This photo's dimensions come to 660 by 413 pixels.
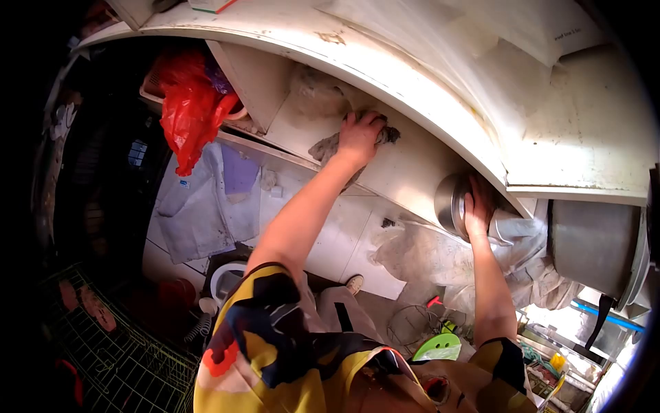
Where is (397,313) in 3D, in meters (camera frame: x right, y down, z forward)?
(0.385, 0.678, 1.324)

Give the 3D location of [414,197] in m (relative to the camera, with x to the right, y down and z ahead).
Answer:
(0.196, -0.049, 0.544)

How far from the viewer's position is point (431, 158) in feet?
1.76

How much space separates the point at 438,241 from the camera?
623mm

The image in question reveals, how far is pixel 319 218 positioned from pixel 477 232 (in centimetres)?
37.4

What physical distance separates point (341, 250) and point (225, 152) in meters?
0.88

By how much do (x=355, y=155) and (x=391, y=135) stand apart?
0.363 feet

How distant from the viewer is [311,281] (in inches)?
49.20

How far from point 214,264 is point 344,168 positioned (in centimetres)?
112.3

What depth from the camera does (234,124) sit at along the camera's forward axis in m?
0.44

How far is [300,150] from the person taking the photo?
479mm

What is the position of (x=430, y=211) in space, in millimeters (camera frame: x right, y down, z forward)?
(247, -12, 558)

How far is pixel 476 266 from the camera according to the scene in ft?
1.29

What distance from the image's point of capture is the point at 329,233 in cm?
124.6

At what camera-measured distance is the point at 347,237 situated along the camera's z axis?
1256 millimetres

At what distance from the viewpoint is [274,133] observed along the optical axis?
1.514ft

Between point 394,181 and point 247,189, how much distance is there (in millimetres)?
866
